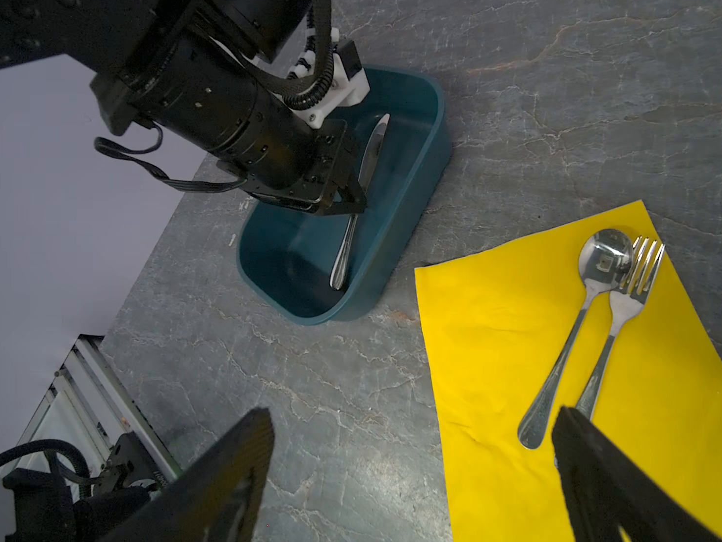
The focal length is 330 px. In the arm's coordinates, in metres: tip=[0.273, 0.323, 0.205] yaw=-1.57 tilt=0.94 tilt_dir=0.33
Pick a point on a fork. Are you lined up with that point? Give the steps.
Fork: at (619, 320)
Spot straight below the gripper: (509, 401)
Offset right in the image ~ 0.085 m
Offset up in the image ~ 0.050 m
Image right, in the arm's axes = (cos(yaw), sin(yaw)) = (cos(-1.57), sin(-1.57)) = (0.001, -1.000)
Image up, in the arm's axes = (-sin(yaw), cos(yaw)) = (1.000, 0.001)
Move = offset right * image right + offset up * image up = 0.085 * (0.001, -1.000) + 0.050 * (1.000, 0.001) = (0.050, -0.085) m
Target = tip + move = (0.273, 0.323) + (0.050, -0.085) = (0.323, 0.238) m
Length of the move = sqrt(0.050**2 + (-0.085)**2) = 0.099 m
Lined up (within 0.02 m)? 0.099 >= 0.02, so no
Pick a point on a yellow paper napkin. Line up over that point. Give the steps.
Yellow paper napkin: at (496, 362)
Spot straight below the gripper: (509, 401)
Offset right in the image ~ -0.007 m
Offset up in the image ~ 0.026 m
Image right, in the arm's axes = (cos(yaw), sin(yaw)) = (cos(-1.57), sin(-1.57)) = (0.001, -1.000)
Image up, in the arm's axes = (-sin(yaw), cos(yaw)) = (1.000, 0.001)
Move = offset right * image right + offset up * image up = -0.007 * (0.001, -1.000) + 0.026 * (1.000, 0.001) = (0.026, 0.007) m
Target = tip + move = (0.273, 0.323) + (0.026, 0.007) = (0.299, 0.330) m
Length of the move = sqrt(0.026**2 + 0.007**2) = 0.027 m
Already lined up (within 0.02 m)? 0.027 >= 0.02, so no
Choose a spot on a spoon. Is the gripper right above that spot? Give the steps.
Spoon: at (572, 342)
Spot straight below the gripper: (509, 401)
Offset right in the image ~ 0.051 m
Offset up in the image ~ 0.037 m
Image right, in the arm's axes = (cos(yaw), sin(yaw)) = (cos(-1.57), sin(-1.57)) = (0.001, -1.000)
Image up, in the arm's axes = (-sin(yaw), cos(yaw)) = (1.000, 0.001)
Move = offset right * image right + offset up * image up = 0.051 * (0.001, -1.000) + 0.037 * (1.000, 0.001) = (0.037, -0.051) m
Target = tip + move = (0.273, 0.323) + (0.037, -0.051) = (0.310, 0.272) m
Length of the move = sqrt(0.037**2 + (-0.051)**2) = 0.063 m
Lined up (within 0.02 m)? 0.063 >= 0.02, so no
